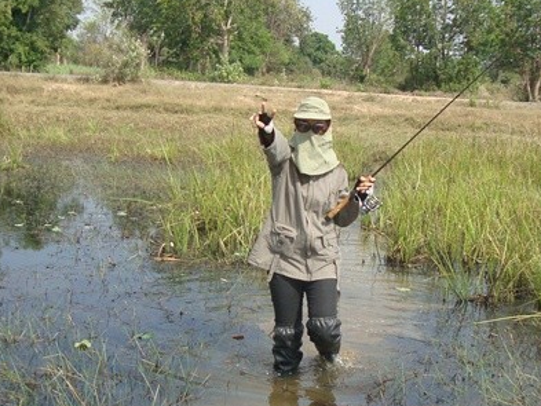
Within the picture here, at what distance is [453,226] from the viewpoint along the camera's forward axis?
8.41m

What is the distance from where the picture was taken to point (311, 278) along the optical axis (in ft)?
16.5

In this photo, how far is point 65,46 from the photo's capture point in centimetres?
5021

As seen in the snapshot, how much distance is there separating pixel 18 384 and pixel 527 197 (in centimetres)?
582

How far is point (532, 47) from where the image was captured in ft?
109

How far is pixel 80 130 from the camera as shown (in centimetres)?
1812

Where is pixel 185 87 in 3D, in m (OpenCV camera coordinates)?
(-3.16, -4.28, 29.93)

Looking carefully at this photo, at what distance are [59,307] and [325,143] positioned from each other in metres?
2.73

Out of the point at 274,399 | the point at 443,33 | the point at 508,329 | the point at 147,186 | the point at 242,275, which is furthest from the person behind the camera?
the point at 443,33

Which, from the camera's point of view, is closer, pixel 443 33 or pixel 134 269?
pixel 134 269

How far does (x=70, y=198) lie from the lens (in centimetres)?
1149

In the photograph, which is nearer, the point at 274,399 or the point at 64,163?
the point at 274,399

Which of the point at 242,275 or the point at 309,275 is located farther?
the point at 242,275

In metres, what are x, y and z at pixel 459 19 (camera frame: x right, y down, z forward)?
(10.02, -9.73, 42.88)

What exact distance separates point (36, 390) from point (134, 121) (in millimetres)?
15533

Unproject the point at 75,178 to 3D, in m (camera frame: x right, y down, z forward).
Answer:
(-3.19, -0.41, 13.23)

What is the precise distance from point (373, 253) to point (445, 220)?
94 cm

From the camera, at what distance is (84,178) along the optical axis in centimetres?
1325

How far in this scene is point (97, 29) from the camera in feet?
246

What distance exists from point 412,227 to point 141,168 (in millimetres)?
6964

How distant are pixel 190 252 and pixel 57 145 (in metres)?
8.74

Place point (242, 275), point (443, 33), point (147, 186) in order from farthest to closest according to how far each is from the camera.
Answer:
point (443, 33) > point (147, 186) > point (242, 275)

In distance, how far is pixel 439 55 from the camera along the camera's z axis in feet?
143
